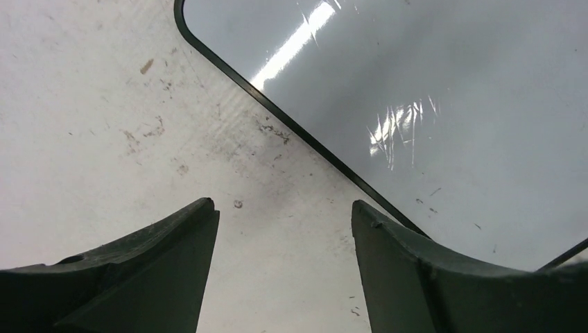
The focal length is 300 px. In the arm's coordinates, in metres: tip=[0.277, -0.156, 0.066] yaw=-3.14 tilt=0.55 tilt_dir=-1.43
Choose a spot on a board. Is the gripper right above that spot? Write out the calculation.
Board: pixel (430, 90)
Where the gripper would land: (293, 166)
Error right in the image: about 0.082 m
Error up in the image: about 0.052 m
Image right, in the arm's axes = (cos(yaw), sin(yaw)) = (cos(-3.14), sin(-3.14)) = (-1.000, -0.002)
Image up, in the arm's axes = (-sin(yaw), cos(yaw)) = (0.002, -1.000)
Move = error right * image right + error up * image up = 0.082 * (-1.000, -0.002) + 0.052 * (0.002, -1.000) = (-0.082, -0.052) m
Target = tip + move = (0.277, -0.156) + (-0.082, -0.052) = (0.195, -0.208) m
Length of the move = sqrt((-0.082)^2 + (-0.052)^2) = 0.097 m
Lined up (within 0.02 m)? 0.097 >= 0.02, so no
